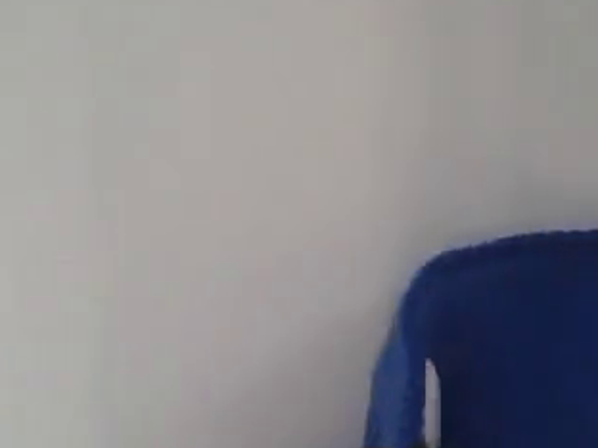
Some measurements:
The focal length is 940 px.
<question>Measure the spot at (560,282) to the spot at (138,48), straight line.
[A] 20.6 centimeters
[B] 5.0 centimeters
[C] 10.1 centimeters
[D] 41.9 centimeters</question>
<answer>C</answer>
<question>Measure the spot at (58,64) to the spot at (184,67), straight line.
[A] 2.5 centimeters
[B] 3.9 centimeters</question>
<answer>A</answer>
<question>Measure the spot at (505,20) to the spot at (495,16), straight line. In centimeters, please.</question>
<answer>0.2 centimeters.</answer>
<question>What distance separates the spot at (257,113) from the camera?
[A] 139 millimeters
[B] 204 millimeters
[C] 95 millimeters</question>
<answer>B</answer>
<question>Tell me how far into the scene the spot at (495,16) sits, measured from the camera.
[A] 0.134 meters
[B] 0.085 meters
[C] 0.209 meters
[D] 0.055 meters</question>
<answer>C</answer>
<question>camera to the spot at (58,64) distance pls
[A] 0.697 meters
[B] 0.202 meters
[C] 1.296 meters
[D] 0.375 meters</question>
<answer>B</answer>
